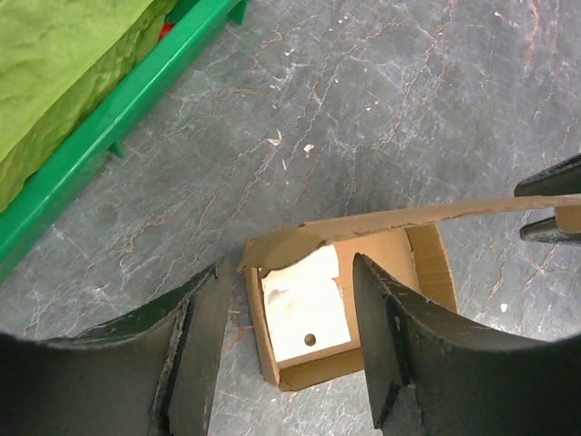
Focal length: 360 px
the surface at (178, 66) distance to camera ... 0.179 metres
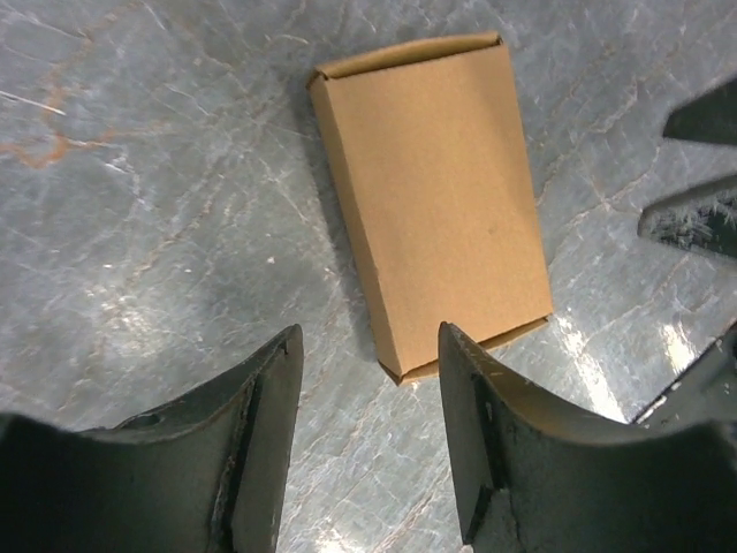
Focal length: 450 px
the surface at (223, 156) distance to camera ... 0.183 metres
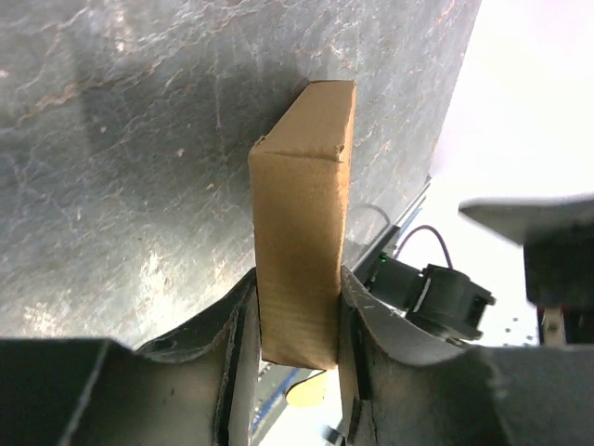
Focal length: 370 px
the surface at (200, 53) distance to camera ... 0.135 metres
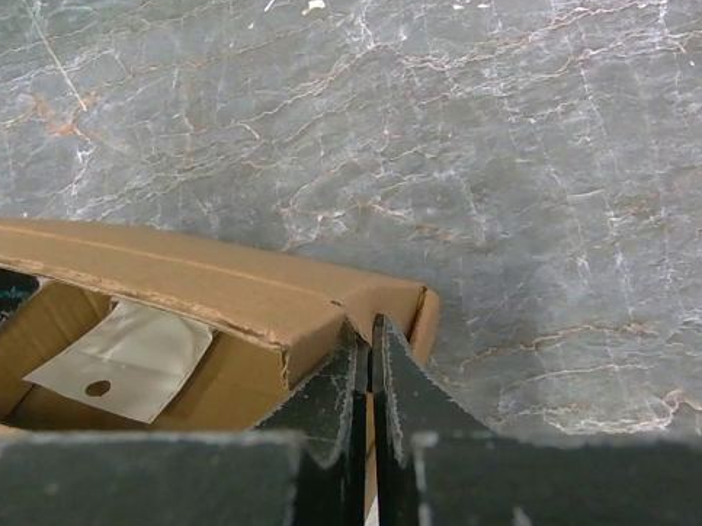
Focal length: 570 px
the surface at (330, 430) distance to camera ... 0.080 metres
